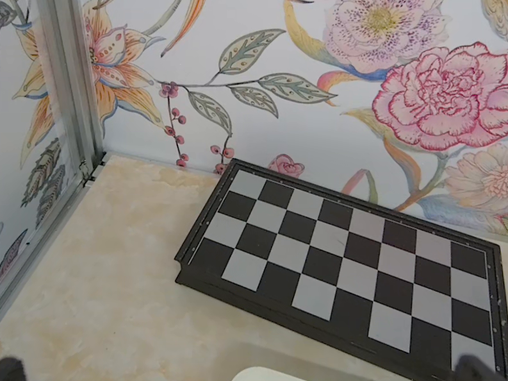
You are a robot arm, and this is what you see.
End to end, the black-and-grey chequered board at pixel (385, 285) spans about 31.2cm.
